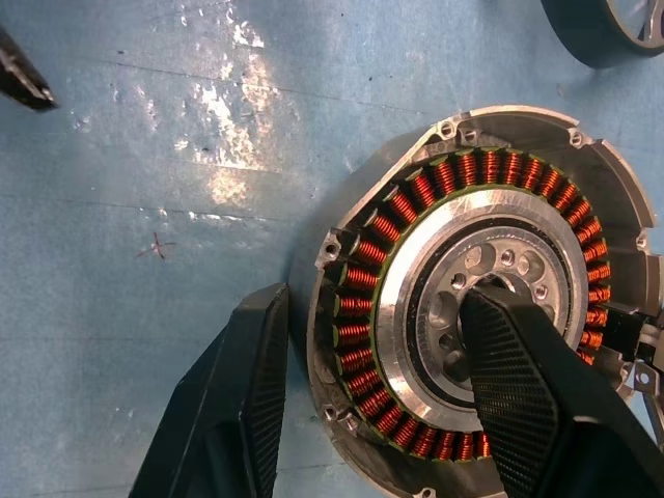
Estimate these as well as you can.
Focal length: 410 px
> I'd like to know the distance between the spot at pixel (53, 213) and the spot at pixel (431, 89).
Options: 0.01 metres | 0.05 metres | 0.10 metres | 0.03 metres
0.10 metres
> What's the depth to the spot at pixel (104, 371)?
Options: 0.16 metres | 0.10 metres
0.10 metres
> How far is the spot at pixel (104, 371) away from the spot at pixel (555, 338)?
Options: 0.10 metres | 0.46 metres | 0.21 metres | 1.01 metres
0.10 metres
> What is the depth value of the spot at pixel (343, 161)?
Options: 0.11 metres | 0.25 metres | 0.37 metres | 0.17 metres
0.11 metres
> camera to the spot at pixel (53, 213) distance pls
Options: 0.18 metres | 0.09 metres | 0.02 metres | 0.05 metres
0.09 metres
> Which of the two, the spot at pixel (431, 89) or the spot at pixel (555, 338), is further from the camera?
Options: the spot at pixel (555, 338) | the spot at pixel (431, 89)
the spot at pixel (431, 89)
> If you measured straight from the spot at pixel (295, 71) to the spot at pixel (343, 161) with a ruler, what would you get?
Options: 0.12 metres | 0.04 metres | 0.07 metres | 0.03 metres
0.03 metres
